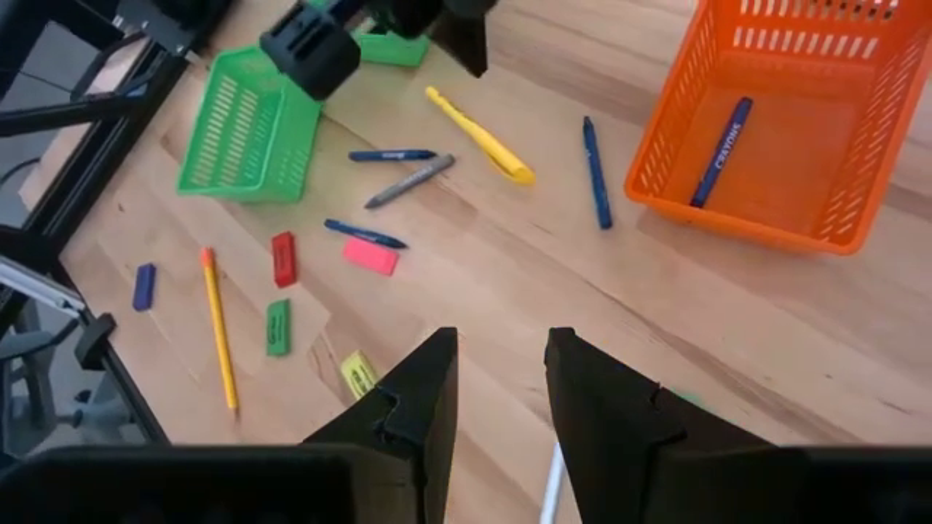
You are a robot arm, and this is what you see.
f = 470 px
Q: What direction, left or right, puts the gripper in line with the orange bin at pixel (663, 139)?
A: right
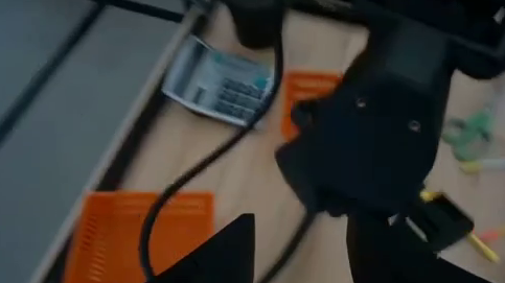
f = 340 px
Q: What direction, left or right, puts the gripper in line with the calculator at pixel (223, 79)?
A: left
